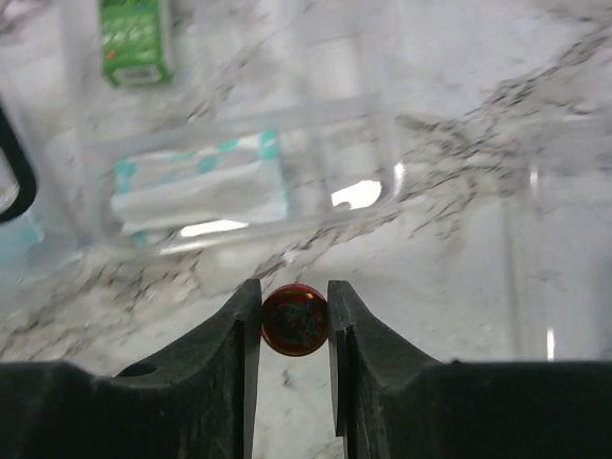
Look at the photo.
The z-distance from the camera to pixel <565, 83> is 22.2cm.
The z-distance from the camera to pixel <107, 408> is 4.0cm.
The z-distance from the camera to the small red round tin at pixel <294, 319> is 14.3cm.
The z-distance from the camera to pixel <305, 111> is 22.8cm.
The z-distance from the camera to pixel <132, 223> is 22.1cm.
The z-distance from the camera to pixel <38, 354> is 23.0cm.
